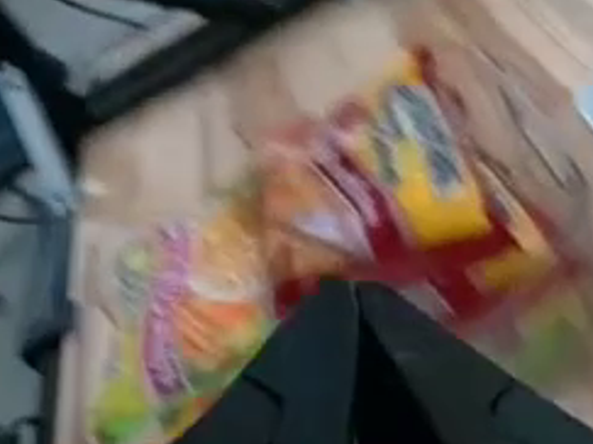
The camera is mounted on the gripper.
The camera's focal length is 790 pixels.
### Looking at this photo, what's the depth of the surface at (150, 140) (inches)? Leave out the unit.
29.1

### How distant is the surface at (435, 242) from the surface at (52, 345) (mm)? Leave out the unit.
369

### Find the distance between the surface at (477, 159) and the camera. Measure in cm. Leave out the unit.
38.3

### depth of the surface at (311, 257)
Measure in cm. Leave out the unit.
35.8

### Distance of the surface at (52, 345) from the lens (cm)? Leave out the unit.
60.7

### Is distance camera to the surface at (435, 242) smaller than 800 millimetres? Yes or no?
yes

